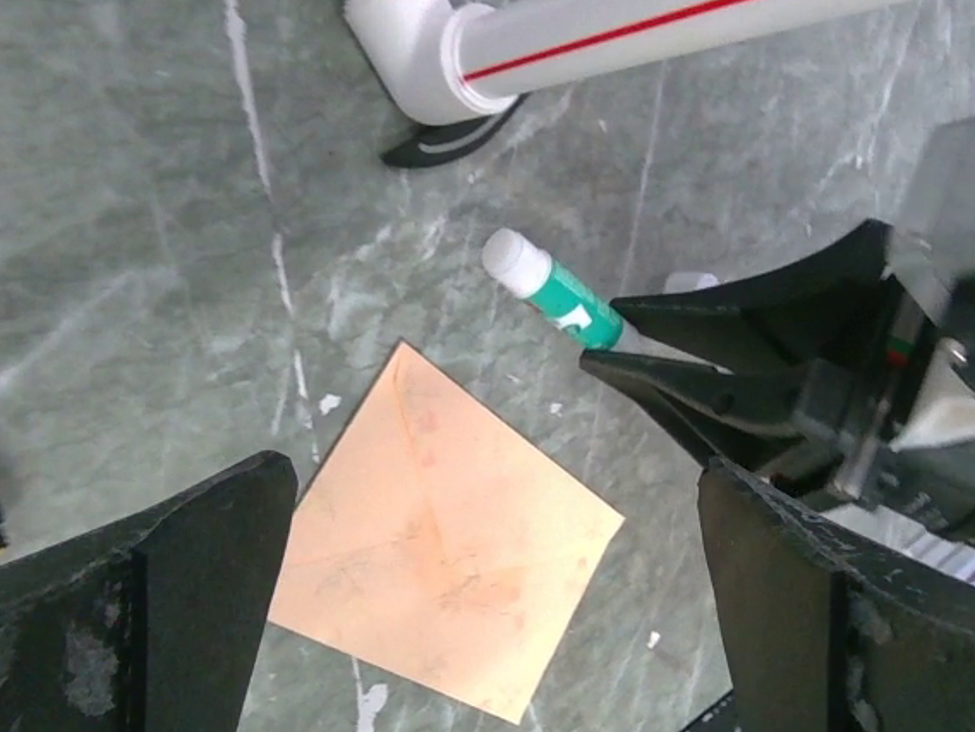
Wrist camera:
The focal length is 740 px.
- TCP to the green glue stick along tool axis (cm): 11.3
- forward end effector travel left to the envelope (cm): 6.7
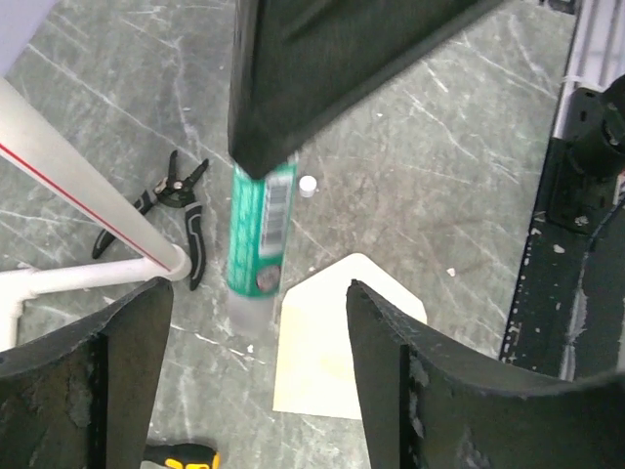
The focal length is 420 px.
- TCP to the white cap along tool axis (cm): 28.5
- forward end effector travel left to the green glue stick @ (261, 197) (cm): 0.5
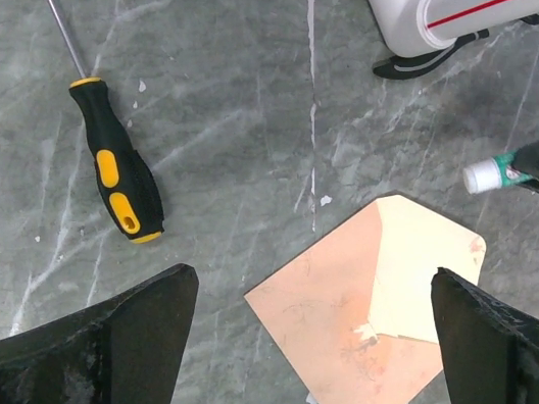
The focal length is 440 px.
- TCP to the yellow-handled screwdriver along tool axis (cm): 7.2
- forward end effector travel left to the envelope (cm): 7.1
